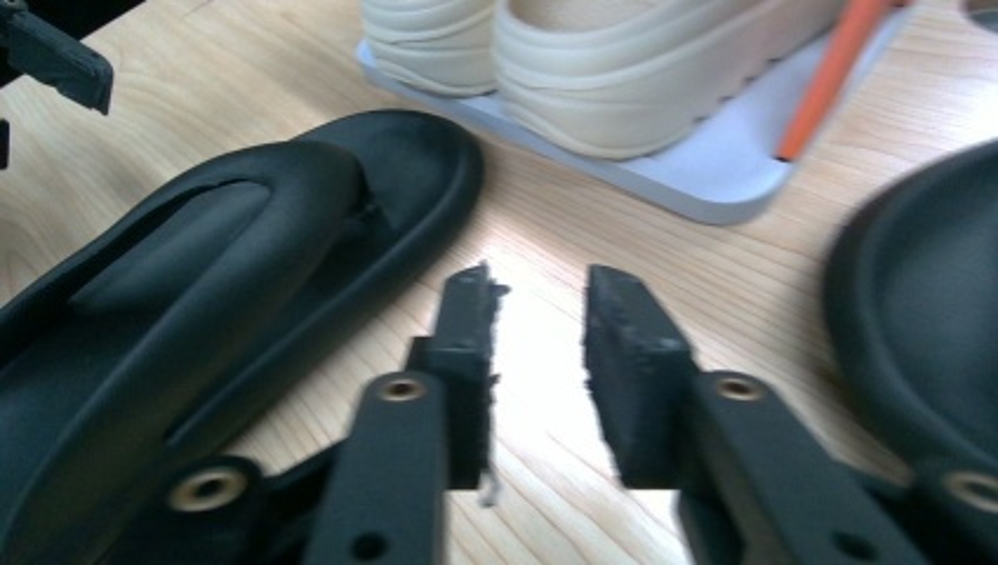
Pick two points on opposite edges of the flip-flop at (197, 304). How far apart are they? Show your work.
True size ≈ 8.3 cm
Opposite edges: (122, 219), (277, 396)
Size in pixels = √((277 − 122)² + (396 − 219)²) = 235 px
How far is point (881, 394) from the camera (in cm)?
13.1
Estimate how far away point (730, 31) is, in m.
0.183
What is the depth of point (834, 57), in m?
0.168
